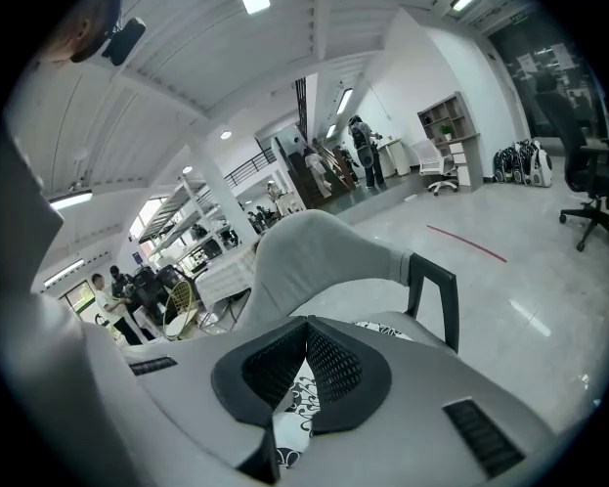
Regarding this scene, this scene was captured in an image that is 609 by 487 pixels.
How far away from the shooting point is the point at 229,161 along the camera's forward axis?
6947 millimetres

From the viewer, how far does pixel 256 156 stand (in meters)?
7.081

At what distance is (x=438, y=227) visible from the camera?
46.92 inches

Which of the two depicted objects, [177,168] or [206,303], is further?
[177,168]

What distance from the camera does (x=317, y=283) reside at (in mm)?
484

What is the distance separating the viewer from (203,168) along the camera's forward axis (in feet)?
6.625

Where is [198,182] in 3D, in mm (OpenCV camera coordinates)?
(-1700, -979, 1992)

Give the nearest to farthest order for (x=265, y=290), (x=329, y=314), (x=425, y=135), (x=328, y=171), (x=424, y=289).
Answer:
(x=265, y=290)
(x=424, y=289)
(x=329, y=314)
(x=425, y=135)
(x=328, y=171)

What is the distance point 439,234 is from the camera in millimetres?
1110

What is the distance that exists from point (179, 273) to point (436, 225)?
2.951m

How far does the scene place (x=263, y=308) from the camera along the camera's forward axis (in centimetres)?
42.1

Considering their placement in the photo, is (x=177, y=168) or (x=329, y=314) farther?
(x=177, y=168)

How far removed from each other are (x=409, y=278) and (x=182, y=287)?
1.823 meters

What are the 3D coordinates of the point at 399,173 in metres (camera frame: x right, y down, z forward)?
(2.069, -1.532, 2.718)

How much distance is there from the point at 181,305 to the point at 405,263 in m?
1.975

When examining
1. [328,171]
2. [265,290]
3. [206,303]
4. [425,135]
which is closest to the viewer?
[265,290]

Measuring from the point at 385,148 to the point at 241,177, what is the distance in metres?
7.070

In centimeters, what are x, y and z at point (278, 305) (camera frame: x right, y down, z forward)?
(-8.5, 19.9, 45.0)

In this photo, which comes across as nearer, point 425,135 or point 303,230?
point 303,230

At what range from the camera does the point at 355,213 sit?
244.0cm

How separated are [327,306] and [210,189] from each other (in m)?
2.413

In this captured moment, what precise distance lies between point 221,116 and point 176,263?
260.4 centimetres

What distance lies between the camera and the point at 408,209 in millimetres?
1885
